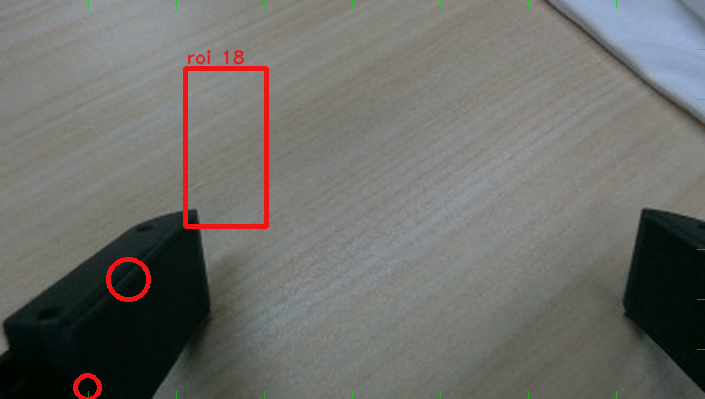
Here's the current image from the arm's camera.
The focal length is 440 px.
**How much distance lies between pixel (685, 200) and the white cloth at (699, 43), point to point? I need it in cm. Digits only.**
5.6

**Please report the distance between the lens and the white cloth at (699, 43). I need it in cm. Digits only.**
12.5

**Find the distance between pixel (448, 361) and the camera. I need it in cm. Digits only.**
9.2

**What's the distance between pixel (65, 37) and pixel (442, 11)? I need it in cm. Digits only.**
11.8

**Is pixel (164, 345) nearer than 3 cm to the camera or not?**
no

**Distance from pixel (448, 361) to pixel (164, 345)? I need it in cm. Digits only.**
5.5

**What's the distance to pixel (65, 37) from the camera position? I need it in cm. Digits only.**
14.0

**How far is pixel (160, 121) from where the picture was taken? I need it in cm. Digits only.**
12.3

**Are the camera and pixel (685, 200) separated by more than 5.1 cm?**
yes

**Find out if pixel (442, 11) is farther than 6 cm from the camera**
yes

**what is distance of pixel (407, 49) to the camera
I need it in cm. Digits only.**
13.2

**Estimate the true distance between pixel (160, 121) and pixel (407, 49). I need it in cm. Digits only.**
7.4

